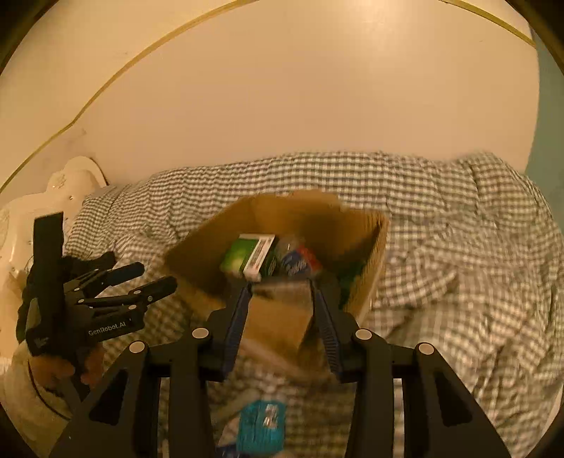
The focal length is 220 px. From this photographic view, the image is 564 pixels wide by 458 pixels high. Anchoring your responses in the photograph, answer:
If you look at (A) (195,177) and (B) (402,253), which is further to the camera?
(A) (195,177)

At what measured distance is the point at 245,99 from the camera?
455 millimetres

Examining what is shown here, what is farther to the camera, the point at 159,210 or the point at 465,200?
the point at 159,210

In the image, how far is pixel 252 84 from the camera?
1.383ft

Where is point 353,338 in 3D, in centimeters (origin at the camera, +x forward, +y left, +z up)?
(7.6, -2.9, -4.1)

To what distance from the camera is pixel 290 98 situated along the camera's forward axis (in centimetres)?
44.4

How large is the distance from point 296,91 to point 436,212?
0.421 metres

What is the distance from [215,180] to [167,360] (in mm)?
581

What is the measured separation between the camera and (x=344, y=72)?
37.2 centimetres

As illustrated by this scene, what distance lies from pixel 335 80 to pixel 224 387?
641mm

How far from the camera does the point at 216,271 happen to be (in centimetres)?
35.9

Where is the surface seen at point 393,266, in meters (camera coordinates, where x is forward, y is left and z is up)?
(0.332, -0.191, -0.054)

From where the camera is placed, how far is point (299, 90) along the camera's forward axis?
0.425 meters

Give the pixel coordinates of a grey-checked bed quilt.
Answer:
[458,246]

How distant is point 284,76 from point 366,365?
53.2 centimetres

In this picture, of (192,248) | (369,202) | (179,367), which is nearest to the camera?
(179,367)

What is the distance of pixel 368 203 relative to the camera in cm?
46.3

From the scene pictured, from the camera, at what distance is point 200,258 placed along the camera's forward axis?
336 millimetres
